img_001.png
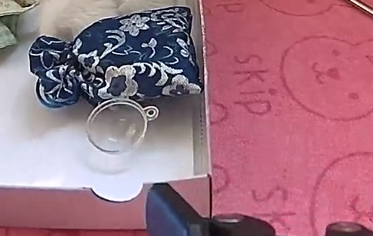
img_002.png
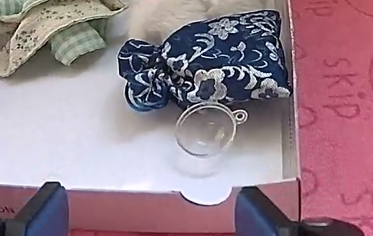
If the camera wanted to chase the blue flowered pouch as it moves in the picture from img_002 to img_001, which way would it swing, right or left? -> left
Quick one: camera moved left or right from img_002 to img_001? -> right
